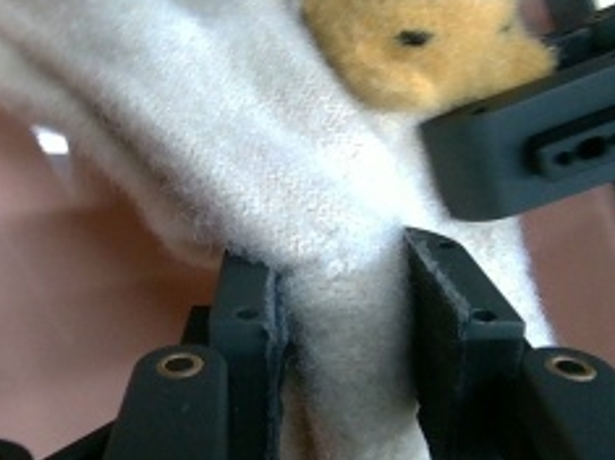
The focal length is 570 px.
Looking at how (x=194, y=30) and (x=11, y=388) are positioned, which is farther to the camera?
(x=11, y=388)

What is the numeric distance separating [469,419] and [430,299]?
1.8 centimetres

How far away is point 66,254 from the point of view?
15.3cm

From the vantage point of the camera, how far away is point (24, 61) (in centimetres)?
9.6

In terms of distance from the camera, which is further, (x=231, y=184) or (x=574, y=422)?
(x=231, y=184)

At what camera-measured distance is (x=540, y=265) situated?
178 millimetres

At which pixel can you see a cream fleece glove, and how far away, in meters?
[260, 173], 0.090 meters

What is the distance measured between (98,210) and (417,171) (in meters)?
0.10

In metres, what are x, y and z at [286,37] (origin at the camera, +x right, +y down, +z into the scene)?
(-0.004, -0.033, 0.097)

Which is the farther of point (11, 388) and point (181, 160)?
point (11, 388)

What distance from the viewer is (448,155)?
0.10 m

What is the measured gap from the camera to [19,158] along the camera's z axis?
0.15 m

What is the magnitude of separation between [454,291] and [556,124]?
3.4 cm

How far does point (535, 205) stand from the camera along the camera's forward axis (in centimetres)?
9.6

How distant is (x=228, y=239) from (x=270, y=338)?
2.1cm

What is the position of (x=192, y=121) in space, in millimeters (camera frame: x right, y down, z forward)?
(-18, -17, 90)

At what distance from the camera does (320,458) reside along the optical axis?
0.308 feet

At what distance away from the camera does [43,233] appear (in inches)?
5.93
